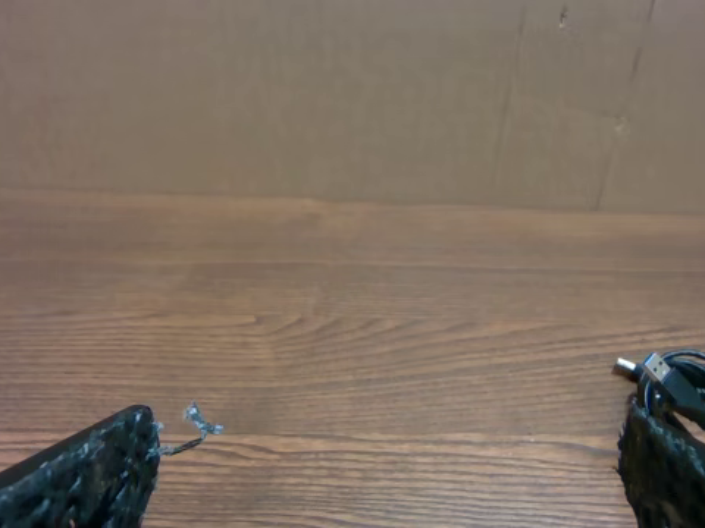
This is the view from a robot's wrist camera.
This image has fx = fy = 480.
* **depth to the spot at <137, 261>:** 48.1 centimetres
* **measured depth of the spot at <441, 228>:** 55.4 centimetres
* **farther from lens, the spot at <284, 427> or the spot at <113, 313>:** The spot at <113, 313>
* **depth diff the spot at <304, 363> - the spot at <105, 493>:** 27.3 centimetres
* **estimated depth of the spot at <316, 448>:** 29.2 centimetres
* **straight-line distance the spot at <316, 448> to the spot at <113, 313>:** 22.2 centimetres
